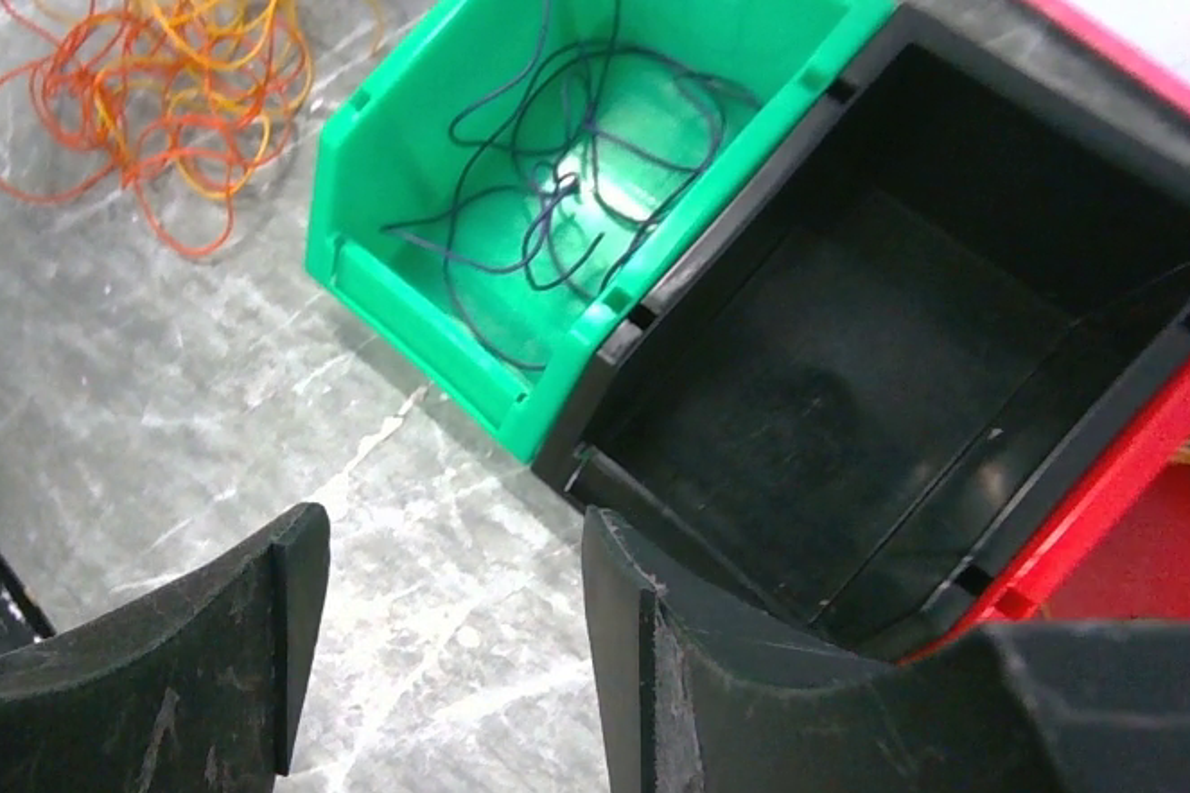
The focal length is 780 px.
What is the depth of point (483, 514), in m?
0.309
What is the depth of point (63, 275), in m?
0.372
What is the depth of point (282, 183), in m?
0.355
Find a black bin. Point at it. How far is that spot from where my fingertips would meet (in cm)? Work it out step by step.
Where the fingertips would meet: pixel (454, 525), depth ≈ 14.9 cm
Black bin: pixel (948, 291), depth ≈ 28.6 cm
Forward = object depth - fingertip depth = 28.6 - 14.9 = 13.7 cm
Right of the fingertips ≈ 17.7 cm
Down from the fingertips ≈ -6.9 cm
Straight-line distance = √(forward² + right² + down²) = √(13.7² + 17.7² + (-6.9)²) = 23.4 cm
